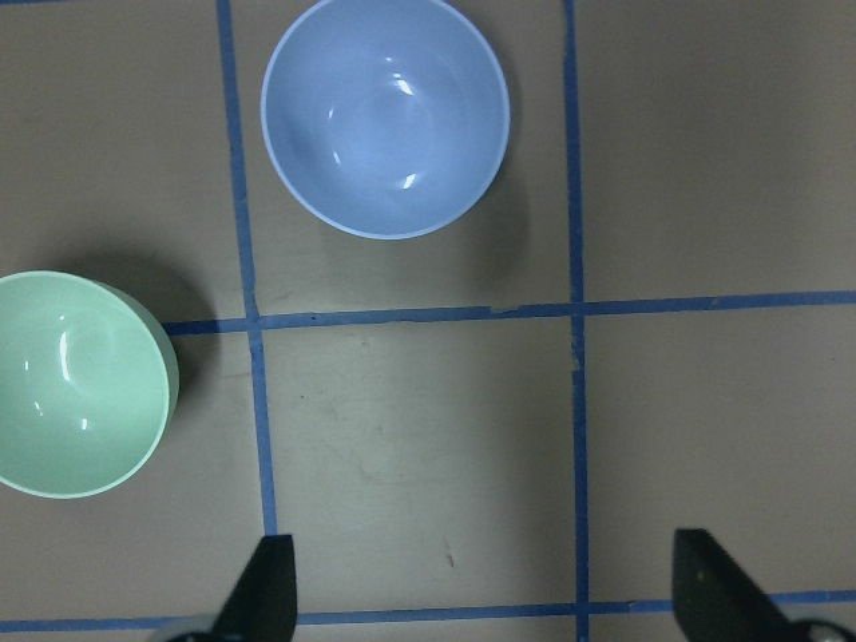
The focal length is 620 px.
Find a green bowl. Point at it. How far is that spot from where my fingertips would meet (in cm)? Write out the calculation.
Where the fingertips would meet: at (479, 545), depth ~ 16.0 cm
Green bowl: at (87, 360), depth ~ 46.0 cm
Forward = object depth - fingertip depth = 46.0 - 16.0 = 30.0 cm
Right of the fingertips ~ -26.8 cm
Down from the fingertips ~ -3.0 cm
Distance = sqrt(forward**2 + right**2 + down**2) = sqrt(30.0**2 + (-26.8)**2 + (-3.0)**2) = 40.3 cm
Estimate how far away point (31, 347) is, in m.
0.442
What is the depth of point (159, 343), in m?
0.406
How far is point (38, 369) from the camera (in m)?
0.449
